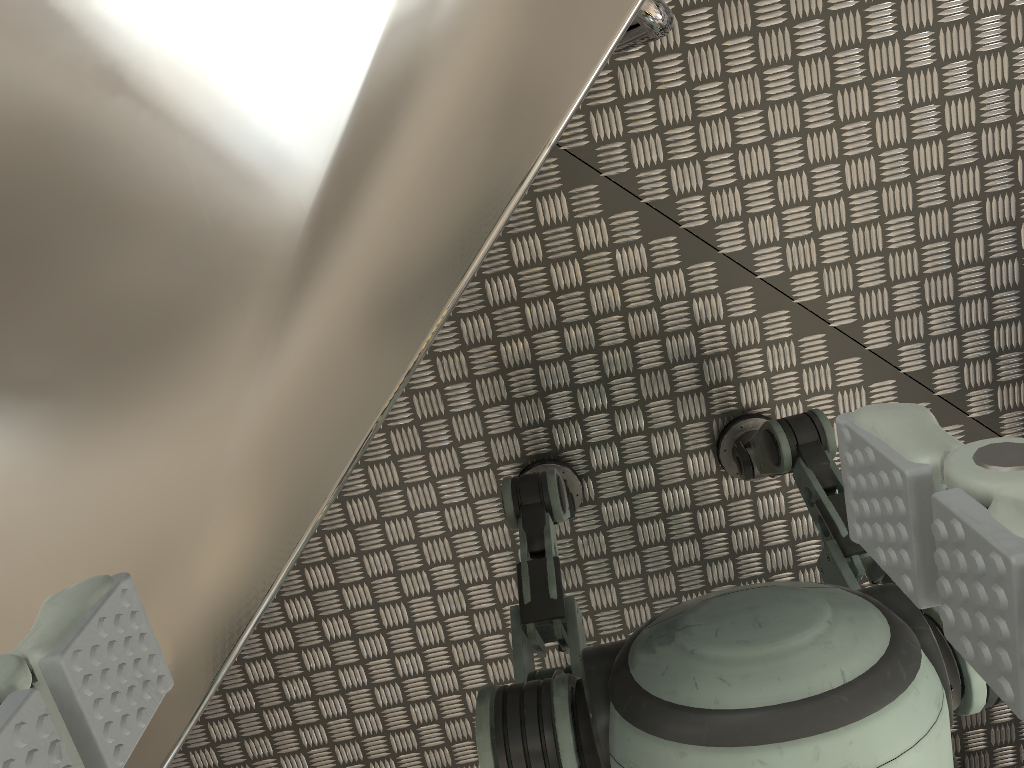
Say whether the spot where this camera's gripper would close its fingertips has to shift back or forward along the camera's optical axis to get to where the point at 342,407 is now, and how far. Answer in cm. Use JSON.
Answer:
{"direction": "forward", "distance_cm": 12.9}

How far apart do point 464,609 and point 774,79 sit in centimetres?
81.1

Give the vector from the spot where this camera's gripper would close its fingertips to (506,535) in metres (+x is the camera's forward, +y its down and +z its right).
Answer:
(1.086, 0.182, -0.004)

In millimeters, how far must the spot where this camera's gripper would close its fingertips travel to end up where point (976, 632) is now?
71

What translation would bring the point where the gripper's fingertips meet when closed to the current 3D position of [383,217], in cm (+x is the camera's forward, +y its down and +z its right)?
(11.1, -7.6, -3.4)

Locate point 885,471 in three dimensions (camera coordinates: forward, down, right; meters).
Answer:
(0.126, 0.012, 0.053)

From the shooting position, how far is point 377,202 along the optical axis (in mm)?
257

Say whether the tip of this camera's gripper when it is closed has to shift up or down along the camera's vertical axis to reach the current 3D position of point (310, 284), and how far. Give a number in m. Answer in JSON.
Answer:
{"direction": "up", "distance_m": 0.057}

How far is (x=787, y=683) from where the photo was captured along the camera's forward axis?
597mm

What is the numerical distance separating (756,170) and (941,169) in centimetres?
23.1

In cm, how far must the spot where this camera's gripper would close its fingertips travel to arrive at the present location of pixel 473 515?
108.8

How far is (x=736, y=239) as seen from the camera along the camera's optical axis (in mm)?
1119

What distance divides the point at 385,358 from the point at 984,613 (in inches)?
7.65

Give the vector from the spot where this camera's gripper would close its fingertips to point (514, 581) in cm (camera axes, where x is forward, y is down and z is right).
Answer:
(110.9, 25.1, 0.7)

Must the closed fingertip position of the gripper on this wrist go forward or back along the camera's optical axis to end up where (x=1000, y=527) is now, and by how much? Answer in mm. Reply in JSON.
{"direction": "back", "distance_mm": 45}

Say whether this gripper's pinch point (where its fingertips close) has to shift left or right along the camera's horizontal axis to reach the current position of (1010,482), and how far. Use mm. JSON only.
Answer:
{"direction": "right", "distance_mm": 64}

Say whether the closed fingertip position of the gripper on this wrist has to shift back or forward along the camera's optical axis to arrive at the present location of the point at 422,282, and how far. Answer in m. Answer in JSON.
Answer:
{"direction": "forward", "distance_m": 0.118}

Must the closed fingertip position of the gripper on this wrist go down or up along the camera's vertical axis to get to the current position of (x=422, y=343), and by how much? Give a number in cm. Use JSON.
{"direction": "up", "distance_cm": 4.0}

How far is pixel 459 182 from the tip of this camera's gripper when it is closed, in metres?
0.14

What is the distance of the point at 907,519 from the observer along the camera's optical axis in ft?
0.40
